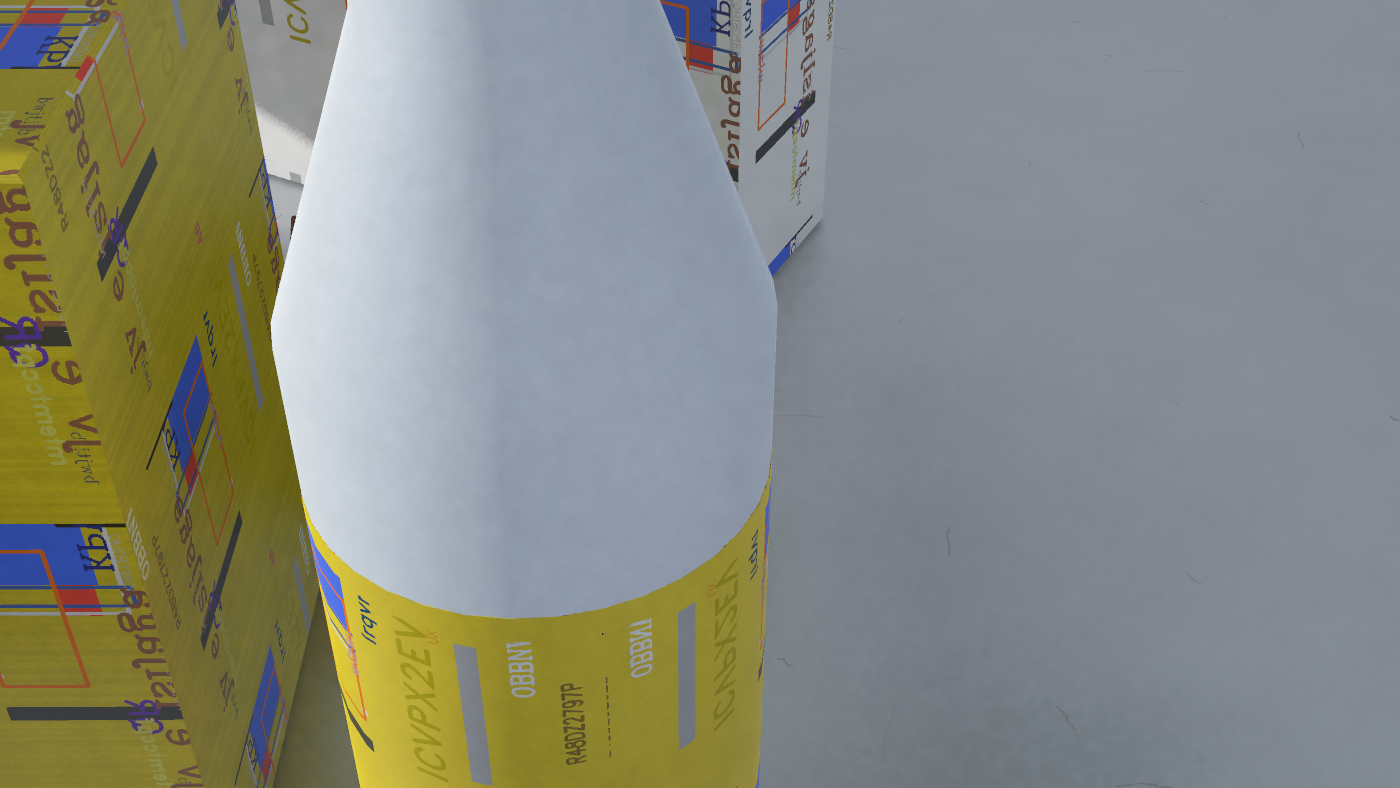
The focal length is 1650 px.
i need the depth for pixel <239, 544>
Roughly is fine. The camera is 29 centimetres from pixel <239, 544>.
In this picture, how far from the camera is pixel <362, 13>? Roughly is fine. Estimated at 16 centimetres.
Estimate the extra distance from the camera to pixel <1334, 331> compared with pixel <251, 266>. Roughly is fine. It's 13 centimetres farther away.
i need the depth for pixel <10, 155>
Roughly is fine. 20 centimetres, roughly.
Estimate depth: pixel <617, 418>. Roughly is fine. Roughly 17 centimetres from the viewpoint.
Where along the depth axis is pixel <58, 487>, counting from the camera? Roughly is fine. Around 22 centimetres.
